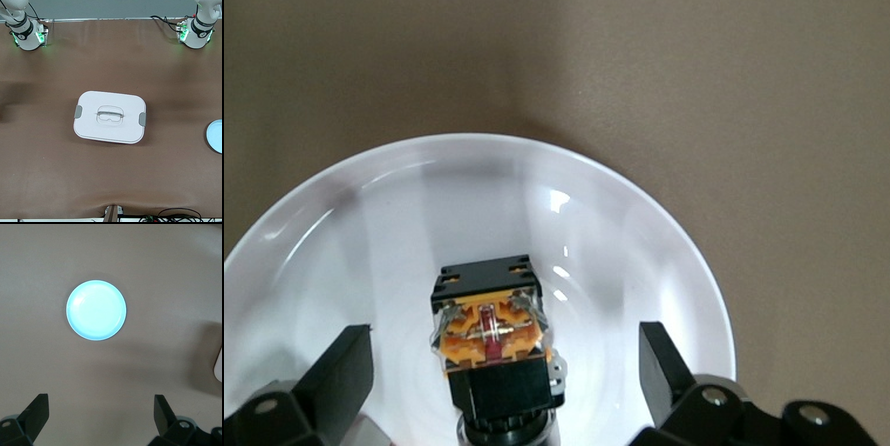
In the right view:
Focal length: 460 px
Which is closer, the orange switch seen at (494, 346) or the white plate seen at (310, 235), to the gripper fingertips? The orange switch
